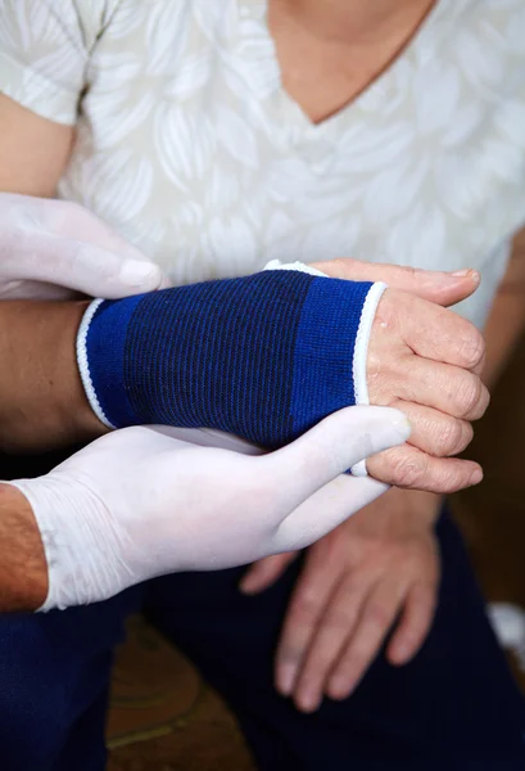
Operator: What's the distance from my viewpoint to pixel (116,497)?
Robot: ~69.2 cm.
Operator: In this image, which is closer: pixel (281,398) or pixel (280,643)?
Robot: Pixel (281,398).
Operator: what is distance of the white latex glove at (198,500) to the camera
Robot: ~68.5 cm.
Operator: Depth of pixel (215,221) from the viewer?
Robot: ~84.3 cm.
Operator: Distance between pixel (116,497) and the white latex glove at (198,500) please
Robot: ~3.9 cm.
